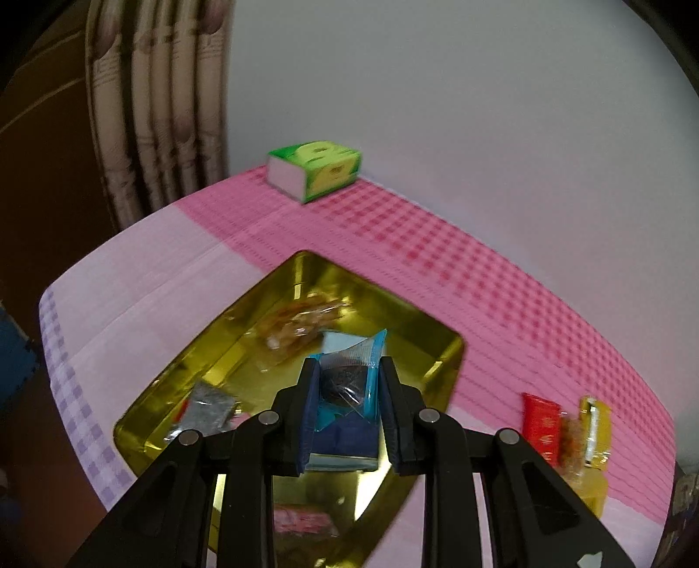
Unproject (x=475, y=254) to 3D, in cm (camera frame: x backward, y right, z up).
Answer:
(-38.7, 19.9, 6.6)

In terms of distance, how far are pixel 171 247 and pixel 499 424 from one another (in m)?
0.43

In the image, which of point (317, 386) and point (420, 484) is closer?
point (317, 386)

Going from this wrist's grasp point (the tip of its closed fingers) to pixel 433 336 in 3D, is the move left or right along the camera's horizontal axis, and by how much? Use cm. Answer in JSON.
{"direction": "right", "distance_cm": 7.5}

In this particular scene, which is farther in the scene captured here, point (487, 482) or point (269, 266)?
point (269, 266)

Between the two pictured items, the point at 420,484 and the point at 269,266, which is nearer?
the point at 420,484

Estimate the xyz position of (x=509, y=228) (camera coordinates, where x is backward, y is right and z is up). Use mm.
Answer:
(-377, 265, 113)

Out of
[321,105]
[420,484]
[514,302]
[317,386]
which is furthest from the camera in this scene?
[321,105]

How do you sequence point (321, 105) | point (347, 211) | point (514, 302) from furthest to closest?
point (321, 105) → point (347, 211) → point (514, 302)

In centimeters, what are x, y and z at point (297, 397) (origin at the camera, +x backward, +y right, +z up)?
(-8.9, -1.8, -3.5)

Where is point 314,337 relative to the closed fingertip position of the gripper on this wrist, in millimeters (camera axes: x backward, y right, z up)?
(-106, -31, 0)

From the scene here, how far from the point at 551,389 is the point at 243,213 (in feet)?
1.56

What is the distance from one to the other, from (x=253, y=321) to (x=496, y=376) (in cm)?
25.5

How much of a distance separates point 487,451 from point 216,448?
84 millimetres

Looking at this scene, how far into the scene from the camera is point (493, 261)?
38.8 cm

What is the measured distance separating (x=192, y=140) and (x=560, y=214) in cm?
92.0

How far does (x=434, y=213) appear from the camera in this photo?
44.7cm

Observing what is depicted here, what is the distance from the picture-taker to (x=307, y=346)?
0.24 meters

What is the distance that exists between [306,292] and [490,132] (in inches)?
13.98

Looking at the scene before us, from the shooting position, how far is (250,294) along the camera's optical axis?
0.21 meters

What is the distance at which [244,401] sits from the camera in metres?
0.20

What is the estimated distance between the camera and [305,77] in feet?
1.38

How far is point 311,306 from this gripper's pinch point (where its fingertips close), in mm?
111

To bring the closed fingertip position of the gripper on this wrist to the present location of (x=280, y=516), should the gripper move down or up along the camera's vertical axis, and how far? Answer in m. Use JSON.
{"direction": "down", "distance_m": 0.099}

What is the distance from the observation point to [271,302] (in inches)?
9.63

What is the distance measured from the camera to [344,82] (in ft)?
1.27

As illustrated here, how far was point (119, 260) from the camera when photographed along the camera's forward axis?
25.8 centimetres
